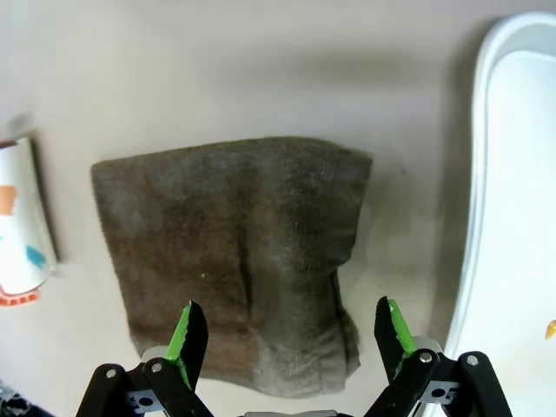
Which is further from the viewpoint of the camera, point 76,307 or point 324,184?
point 76,307

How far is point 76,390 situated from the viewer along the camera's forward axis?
279 mm

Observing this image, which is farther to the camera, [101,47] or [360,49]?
[101,47]

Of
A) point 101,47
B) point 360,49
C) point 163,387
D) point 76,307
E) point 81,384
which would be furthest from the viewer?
point 81,384

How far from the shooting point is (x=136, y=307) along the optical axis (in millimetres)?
195

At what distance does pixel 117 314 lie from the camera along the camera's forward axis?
8.30 inches

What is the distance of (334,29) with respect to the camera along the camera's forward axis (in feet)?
0.42

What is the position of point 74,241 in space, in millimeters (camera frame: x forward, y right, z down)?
(197, -148, 20)

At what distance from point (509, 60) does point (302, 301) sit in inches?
6.31

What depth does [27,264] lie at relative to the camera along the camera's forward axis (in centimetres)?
17.4

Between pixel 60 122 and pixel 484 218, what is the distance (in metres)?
0.26

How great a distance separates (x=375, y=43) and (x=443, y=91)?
0.127 feet

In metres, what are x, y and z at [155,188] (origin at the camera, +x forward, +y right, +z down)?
(0.162, -0.066, -0.014)

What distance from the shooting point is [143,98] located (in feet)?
0.51

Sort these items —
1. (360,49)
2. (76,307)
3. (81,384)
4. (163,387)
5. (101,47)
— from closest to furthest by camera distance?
(163,387)
(360,49)
(101,47)
(76,307)
(81,384)

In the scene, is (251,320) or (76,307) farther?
(76,307)

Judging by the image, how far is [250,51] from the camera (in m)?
0.14

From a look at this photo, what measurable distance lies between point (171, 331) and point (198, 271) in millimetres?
55

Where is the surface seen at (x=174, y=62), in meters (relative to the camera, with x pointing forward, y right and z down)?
(0.146, -0.054, -0.079)

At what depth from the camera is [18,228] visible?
17.0 centimetres

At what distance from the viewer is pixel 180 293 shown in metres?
0.18

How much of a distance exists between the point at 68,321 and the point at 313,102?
27.0cm

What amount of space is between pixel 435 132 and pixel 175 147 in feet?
0.43
